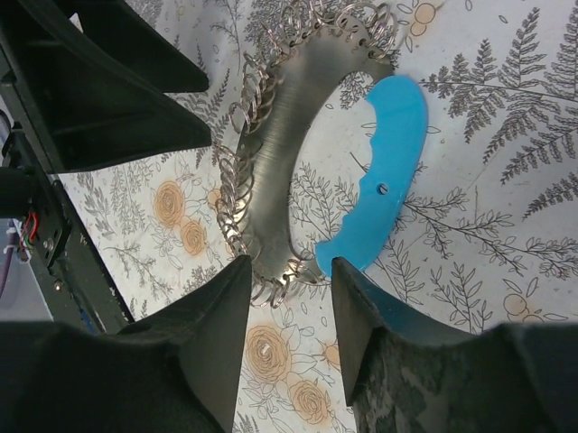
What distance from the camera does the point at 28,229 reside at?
0.43 meters

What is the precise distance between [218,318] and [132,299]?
0.28 m

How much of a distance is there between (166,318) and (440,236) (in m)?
0.14

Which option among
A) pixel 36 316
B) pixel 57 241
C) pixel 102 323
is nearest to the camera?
pixel 102 323

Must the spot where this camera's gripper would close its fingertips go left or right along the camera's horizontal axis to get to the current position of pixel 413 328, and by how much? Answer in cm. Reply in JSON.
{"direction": "right", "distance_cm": 2.6}

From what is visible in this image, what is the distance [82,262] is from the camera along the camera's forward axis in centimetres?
37.8

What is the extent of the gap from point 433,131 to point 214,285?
133 millimetres

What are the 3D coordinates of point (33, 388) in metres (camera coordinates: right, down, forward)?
(-0.023, 0.015, 0.031)

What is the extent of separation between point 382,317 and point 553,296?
11.2 centimetres

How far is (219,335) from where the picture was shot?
0.09m

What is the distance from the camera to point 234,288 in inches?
4.27

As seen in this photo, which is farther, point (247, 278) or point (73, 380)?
point (247, 278)

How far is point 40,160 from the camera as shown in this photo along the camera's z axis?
0.572 ft

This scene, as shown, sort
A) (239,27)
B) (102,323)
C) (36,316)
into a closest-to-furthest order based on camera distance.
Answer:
(239,27), (102,323), (36,316)

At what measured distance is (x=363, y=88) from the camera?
19.7 cm

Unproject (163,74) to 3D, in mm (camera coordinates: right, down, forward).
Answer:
(-92, -104, 251)

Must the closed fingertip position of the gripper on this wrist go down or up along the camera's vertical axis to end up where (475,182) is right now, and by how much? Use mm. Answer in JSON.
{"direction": "up", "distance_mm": 37}

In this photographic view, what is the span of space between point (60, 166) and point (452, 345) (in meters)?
0.20

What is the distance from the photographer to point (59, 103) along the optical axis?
0.561ft

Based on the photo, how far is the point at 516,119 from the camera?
6.16 inches

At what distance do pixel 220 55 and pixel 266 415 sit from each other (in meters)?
0.26

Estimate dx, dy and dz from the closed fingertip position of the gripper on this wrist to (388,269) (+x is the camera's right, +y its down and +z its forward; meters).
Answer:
(0.053, 0.008, 0.041)

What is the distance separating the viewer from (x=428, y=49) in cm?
17.7

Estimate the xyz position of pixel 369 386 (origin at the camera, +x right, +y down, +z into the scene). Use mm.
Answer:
(17, 36, 76)

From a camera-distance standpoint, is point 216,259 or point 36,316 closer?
point 216,259

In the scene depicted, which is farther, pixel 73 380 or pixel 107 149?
pixel 107 149

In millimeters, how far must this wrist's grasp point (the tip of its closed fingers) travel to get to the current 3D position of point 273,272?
86
